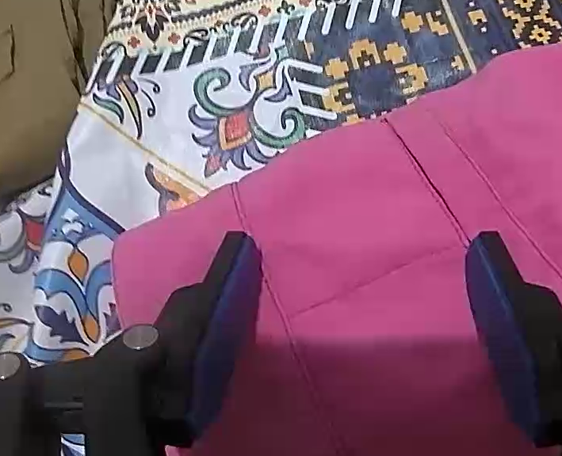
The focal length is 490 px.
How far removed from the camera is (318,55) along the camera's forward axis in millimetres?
182

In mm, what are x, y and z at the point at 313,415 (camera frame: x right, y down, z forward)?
(6, 47, 116)

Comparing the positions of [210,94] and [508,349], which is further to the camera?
[210,94]

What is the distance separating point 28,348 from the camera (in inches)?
5.90

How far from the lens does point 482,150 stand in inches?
5.69

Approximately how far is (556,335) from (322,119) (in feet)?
0.404

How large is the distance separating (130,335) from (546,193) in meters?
0.124

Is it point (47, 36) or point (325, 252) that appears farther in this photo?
point (47, 36)

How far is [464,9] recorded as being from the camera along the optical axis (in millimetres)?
176

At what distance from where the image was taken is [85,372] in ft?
0.264

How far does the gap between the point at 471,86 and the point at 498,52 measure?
1.37 inches

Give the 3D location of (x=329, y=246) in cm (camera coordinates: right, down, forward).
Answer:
(1.3, 0.5, 13.5)

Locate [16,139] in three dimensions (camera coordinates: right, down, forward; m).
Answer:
(-0.122, -0.033, 0.197)

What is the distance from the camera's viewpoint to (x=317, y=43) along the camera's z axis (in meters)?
0.182

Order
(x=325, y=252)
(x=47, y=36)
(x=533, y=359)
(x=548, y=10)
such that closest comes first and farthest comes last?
1. (x=533, y=359)
2. (x=325, y=252)
3. (x=548, y=10)
4. (x=47, y=36)

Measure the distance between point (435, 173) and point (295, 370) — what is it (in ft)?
0.237

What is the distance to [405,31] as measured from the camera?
0.179m

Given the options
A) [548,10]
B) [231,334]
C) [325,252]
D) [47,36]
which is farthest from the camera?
[47,36]

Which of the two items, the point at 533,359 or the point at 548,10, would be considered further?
the point at 548,10

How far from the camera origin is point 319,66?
18.2cm

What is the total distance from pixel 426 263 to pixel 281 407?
2.19 inches

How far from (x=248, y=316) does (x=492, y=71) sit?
11.8 cm

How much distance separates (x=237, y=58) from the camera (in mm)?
184
